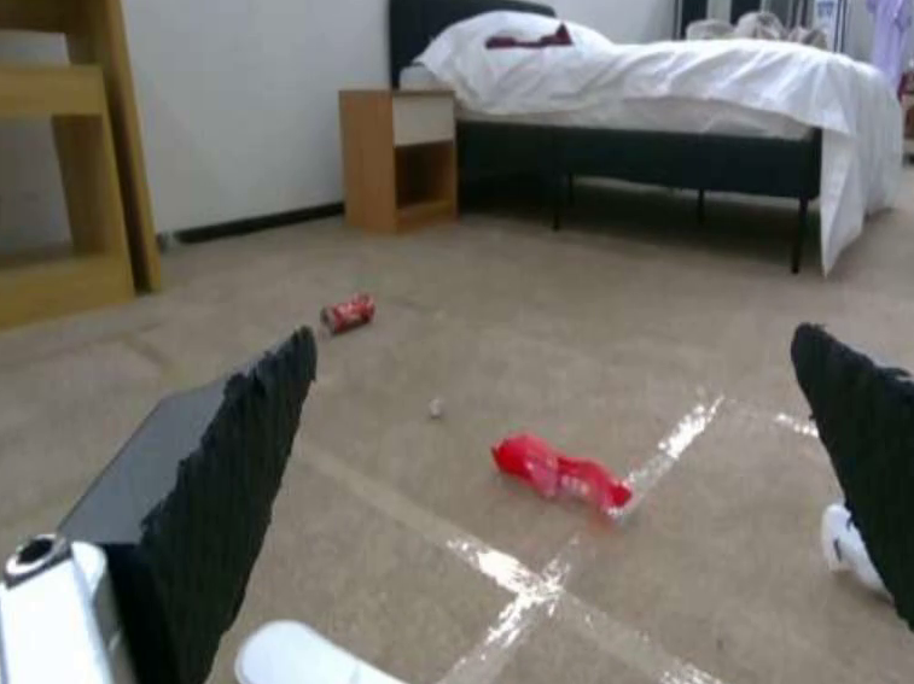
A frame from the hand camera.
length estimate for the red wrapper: 22.1 cm.
